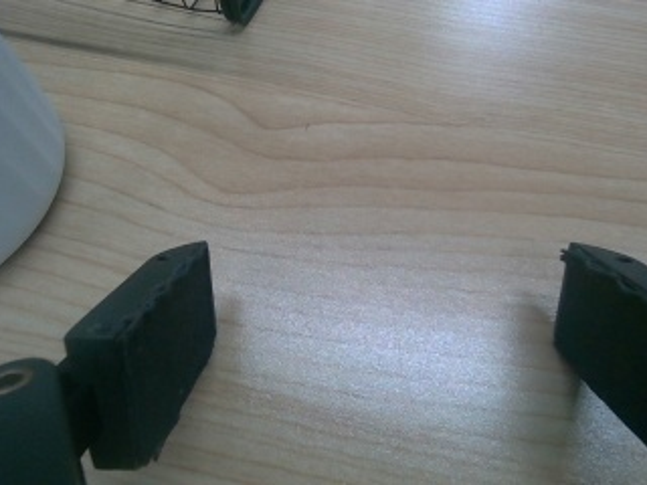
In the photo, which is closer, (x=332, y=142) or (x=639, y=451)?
(x=639, y=451)

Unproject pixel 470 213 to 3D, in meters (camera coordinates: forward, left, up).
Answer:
(0.117, -0.040, 0.008)

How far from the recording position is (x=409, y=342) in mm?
102

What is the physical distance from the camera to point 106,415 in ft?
0.209

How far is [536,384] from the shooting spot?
0.095 meters

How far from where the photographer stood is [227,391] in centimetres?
9.9

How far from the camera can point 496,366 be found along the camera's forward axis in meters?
0.098

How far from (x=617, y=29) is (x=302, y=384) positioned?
16.2 centimetres

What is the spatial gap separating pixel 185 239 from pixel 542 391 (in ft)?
0.310

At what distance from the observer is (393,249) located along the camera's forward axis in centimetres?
11.3

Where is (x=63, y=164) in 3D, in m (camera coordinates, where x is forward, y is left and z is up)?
(0.126, 0.072, 0.022)

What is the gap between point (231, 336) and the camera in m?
0.105

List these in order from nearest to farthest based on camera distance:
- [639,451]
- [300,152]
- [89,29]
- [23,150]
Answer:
[639,451], [23,150], [300,152], [89,29]

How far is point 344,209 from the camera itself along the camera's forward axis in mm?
120

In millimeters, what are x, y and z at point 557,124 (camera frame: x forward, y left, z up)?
(131, -72, 36)

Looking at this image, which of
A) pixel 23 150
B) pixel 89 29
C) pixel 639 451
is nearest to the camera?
pixel 639 451

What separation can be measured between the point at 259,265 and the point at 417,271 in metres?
0.040

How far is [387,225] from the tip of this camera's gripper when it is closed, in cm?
1.2

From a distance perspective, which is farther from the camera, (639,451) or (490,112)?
(490,112)

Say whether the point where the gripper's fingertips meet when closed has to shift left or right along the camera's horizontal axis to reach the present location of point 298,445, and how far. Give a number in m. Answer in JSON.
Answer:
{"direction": "left", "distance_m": 0.020}

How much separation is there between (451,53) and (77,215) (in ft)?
0.417

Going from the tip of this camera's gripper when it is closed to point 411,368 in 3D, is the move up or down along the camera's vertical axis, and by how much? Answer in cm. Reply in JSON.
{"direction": "down", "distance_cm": 2.2}

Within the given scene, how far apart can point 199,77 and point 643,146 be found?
0.141 m

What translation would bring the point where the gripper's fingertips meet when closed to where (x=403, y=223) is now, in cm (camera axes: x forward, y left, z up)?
(0.5, -0.7, 1.2)

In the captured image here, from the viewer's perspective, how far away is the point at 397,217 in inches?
4.64

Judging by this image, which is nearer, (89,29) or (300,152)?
(300,152)

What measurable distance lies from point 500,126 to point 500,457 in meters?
0.093
